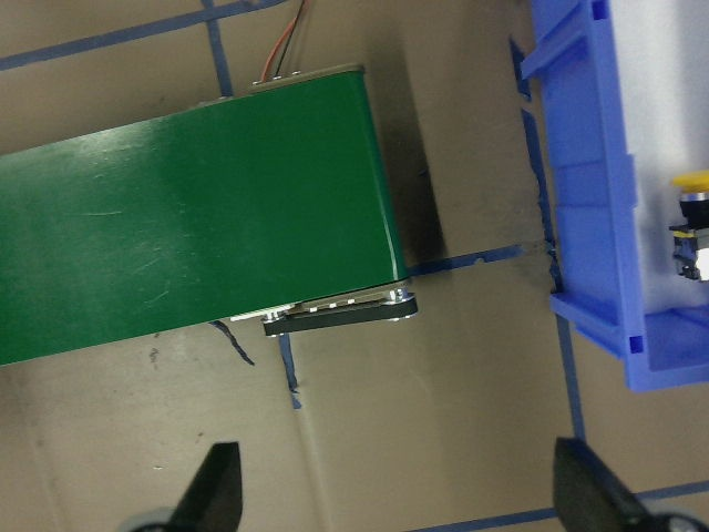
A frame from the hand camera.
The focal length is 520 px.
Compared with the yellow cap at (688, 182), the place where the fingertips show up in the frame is lower.
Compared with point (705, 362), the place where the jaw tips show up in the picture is lower.
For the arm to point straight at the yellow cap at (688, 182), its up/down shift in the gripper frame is 9.4cm up.
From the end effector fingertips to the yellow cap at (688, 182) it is 33.3cm.
